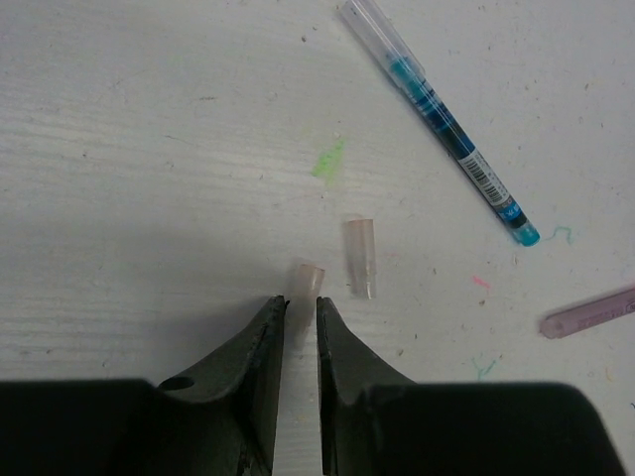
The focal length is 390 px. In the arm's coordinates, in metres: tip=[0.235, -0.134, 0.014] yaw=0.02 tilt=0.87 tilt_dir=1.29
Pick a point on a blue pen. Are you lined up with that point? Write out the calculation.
Blue pen: pixel (364, 17)
Going straight down, the gripper lands at: (297, 301)
Gap right in the image ≈ 0.028 m
Gap up in the image ≈ 0.118 m
Image right, in the arm's axes = (cos(yaw), sin(yaw)) = (cos(0.02), sin(0.02)) = (1.000, 0.020)
Image up, in the arm's axes = (-sin(yaw), cos(yaw)) = (-0.020, 1.000)
Move = gap right × image right + gap up × image up = 0.028 × (1.000, 0.020) + 0.118 × (-0.020, 1.000) = (0.026, 0.119) m
Goal = tip + move = (0.235, -0.134) + (0.026, 0.119) = (0.261, -0.015) m
Distance to move = √(0.026² + 0.119²) = 0.122 m
Lined up (within 0.02 m)? 0.122 ≥ 0.02, so no
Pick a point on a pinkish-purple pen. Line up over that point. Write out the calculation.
Pinkish-purple pen: pixel (561, 324)
Going straight down, the gripper lands at: (297, 301)
Gap right in the image ≈ 0.140 m
Gap up in the image ≈ -0.019 m
Image right, in the arm's axes = (cos(yaw), sin(yaw)) = (cos(0.02), sin(0.02)) = (1.000, 0.020)
Image up, in the arm's axes = (-sin(yaw), cos(yaw)) = (-0.020, 1.000)
Move = gap right × image right + gap up × image up = 0.140 × (1.000, 0.020) + (-0.019) × (-0.020, 1.000) = (0.140, -0.016) m
Goal = tip + move = (0.235, -0.134) + (0.140, -0.016) = (0.375, -0.150) m
Distance to move = √(0.140² + (-0.016)²) = 0.141 m
Lined up already (within 0.02 m)? 0.141 ≥ 0.02, so no
